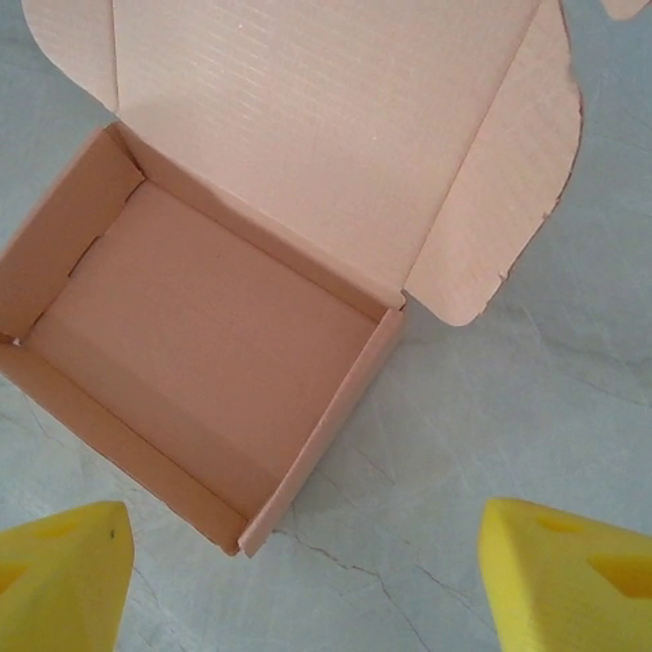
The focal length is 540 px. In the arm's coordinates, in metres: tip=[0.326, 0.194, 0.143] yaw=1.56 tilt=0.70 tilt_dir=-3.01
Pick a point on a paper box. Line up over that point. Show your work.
Paper box: pixel (309, 162)
Spot straight below the gripper: (341, 487)
Gap right in the picture ~ -0.004 m
Gap up in the picture ~ 0.107 m
Picture right, in the arm's axes = (cos(yaw), sin(yaw)) = (cos(1.56), sin(1.56)) = (0.011, 1.000)
Picture up, in the arm's axes = (-sin(yaw), cos(yaw)) = (-1.000, 0.011)
Move = gap right * picture right + gap up * picture up = -0.004 * (0.011, 1.000) + 0.107 * (-1.000, 0.011) = (-0.107, -0.003) m
Goal = tip + move = (0.326, 0.194) + (-0.107, -0.003) = (0.219, 0.191) m
Length of the move = sqrt((-0.107)**2 + (-0.003)**2) = 0.107 m
Lined up already (within 0.02 m)? 0.107 >= 0.02, so no
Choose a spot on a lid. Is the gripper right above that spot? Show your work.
Lid: pixel (402, 132)
Spot straight below the gripper: (341, 487)
Gap right in the picture ~ 0.024 m
Gap up in the picture ~ 0.098 m
Picture right, in the arm's axes = (cos(yaw), sin(yaw)) = (cos(1.56), sin(1.56)) = (0.011, 1.000)
Picture up, in the arm's axes = (-sin(yaw), cos(yaw)) = (-1.000, 0.011)
Move = gap right * picture right + gap up * picture up = 0.024 * (0.011, 1.000) + 0.098 * (-1.000, 0.011) = (-0.098, 0.025) m
Goal = tip + move = (0.326, 0.194) + (-0.098, 0.025) = (0.228, 0.219) m
Length of the move = sqrt((-0.098)**2 + 0.025**2) = 0.101 m
Lined up (within 0.02 m)? 0.101 >= 0.02, so no
